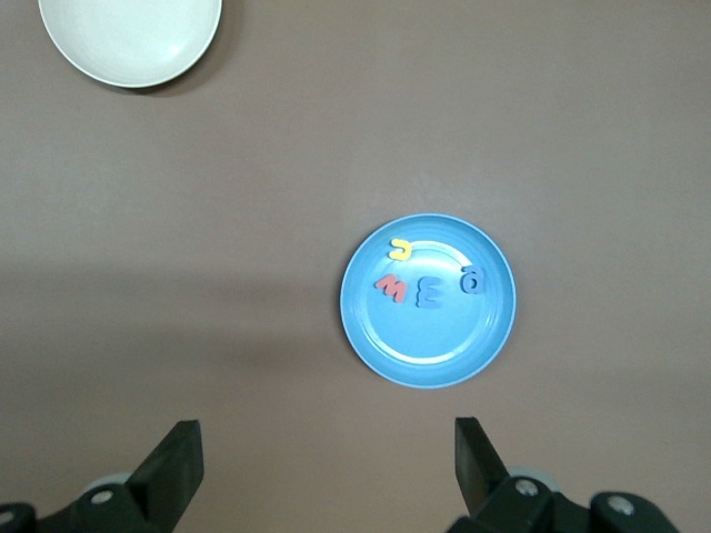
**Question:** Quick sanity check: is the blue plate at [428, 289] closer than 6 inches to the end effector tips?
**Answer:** No

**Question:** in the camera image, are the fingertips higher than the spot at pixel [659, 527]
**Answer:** Yes

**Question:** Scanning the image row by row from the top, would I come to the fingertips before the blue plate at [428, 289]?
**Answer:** No

